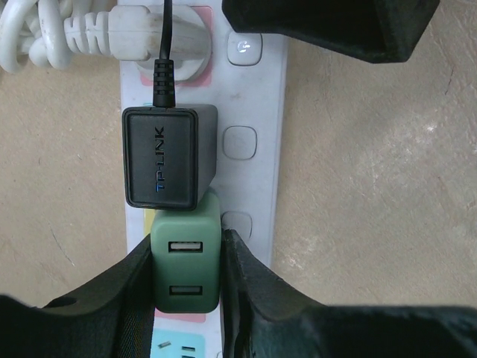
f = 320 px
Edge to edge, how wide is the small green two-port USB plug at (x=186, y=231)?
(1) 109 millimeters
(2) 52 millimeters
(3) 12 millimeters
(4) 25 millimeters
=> (4) 25 millimeters
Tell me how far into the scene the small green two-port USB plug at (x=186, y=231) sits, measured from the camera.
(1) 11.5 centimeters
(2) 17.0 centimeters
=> (1) 11.5 centimeters
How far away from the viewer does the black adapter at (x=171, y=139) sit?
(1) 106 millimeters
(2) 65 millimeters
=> (1) 106 millimeters
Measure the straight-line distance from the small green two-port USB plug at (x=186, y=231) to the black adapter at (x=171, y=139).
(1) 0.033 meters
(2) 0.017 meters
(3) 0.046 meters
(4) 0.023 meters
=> (1) 0.033 meters
